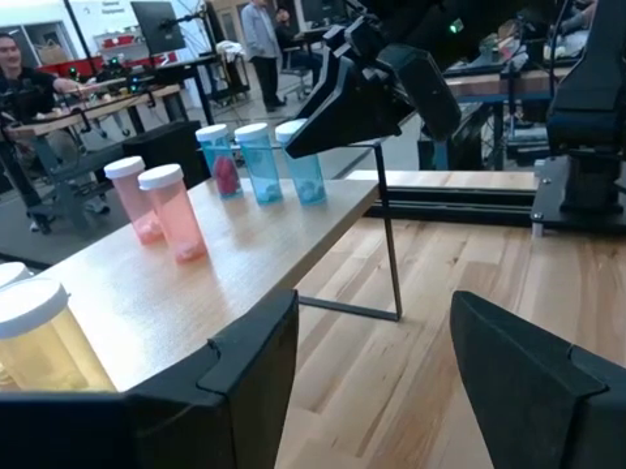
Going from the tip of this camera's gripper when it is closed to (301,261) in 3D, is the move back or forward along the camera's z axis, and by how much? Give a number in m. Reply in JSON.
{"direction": "forward", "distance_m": 0.155}

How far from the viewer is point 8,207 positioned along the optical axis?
13.146 ft

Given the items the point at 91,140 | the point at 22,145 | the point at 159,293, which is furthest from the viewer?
the point at 91,140

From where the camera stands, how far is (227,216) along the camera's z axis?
345 mm

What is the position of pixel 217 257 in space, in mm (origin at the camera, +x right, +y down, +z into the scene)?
(-63, 15, 287)

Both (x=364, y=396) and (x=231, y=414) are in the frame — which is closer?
(x=231, y=414)

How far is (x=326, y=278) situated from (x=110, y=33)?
4.646m

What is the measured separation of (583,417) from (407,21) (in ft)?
0.781

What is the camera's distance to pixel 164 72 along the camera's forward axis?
363.9cm

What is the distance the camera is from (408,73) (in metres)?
0.229

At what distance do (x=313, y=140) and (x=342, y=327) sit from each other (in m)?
0.220

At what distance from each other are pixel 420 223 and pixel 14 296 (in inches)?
19.55

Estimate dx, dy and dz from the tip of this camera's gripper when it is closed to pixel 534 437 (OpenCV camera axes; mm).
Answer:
(19, 14, -40)

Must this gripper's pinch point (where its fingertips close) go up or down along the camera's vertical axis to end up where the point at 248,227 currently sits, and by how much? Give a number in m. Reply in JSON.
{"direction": "up", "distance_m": 0.025}

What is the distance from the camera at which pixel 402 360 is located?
1.191ft

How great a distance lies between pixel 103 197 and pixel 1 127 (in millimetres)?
814

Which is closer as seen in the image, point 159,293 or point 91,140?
point 159,293

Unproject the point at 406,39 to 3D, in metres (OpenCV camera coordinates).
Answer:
(0.055, -0.115, 0.245)

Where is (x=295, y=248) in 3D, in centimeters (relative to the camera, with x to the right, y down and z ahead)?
(-1.1, 0.9, 27.6)

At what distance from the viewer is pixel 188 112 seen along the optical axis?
4236 millimetres

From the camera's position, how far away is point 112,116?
3712 millimetres

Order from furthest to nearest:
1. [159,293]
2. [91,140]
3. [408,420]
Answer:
[91,140] → [408,420] → [159,293]

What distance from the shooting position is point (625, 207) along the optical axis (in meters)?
0.451

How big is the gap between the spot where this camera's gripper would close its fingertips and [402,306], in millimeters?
332

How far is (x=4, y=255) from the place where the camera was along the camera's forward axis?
2.970 m

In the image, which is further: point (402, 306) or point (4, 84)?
point (4, 84)

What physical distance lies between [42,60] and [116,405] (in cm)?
503.1
